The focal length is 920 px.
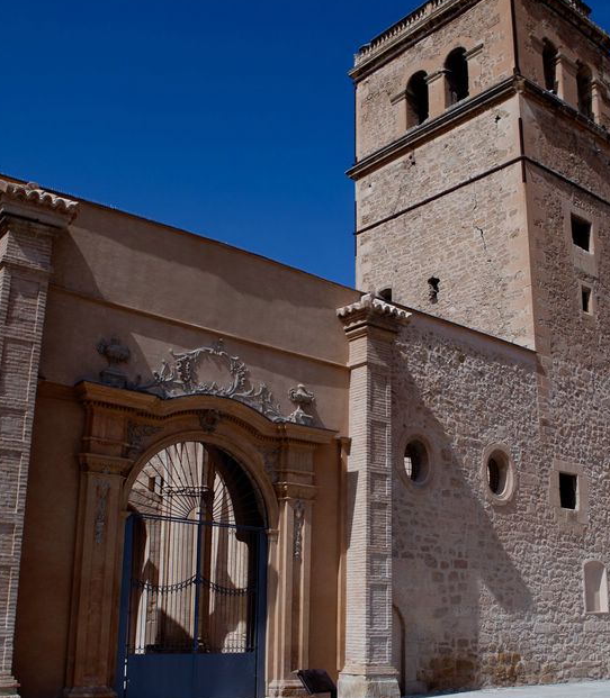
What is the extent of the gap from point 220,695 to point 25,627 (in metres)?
2.83

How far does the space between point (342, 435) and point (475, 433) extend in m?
2.99

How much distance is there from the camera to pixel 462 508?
14.5m

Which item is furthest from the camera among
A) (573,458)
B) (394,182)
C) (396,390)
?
(394,182)

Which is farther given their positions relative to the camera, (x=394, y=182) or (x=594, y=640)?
(x=394, y=182)

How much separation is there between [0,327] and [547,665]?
34.8 ft

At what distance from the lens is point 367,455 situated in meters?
12.9

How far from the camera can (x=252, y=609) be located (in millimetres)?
12151

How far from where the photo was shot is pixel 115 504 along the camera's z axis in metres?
10.7

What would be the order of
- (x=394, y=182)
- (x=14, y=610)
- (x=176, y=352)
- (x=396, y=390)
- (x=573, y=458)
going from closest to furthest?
1. (x=14, y=610)
2. (x=176, y=352)
3. (x=396, y=390)
4. (x=573, y=458)
5. (x=394, y=182)

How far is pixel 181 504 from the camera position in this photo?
14.4 m

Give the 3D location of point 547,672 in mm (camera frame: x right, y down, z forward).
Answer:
(4034, 5389, 15290)

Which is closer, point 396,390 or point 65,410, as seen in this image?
point 65,410

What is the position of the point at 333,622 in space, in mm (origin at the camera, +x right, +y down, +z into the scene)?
(391, 3705, 12509)

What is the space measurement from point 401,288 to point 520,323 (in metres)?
3.35

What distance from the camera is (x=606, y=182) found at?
794 inches

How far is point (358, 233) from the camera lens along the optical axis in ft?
70.1

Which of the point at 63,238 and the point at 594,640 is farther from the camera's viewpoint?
the point at 594,640

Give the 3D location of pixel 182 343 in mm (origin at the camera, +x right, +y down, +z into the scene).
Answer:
(-1566, -73, 11805)

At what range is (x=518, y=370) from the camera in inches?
642

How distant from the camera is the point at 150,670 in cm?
1089

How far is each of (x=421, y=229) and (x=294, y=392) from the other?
8.10 metres

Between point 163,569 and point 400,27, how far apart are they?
1402cm
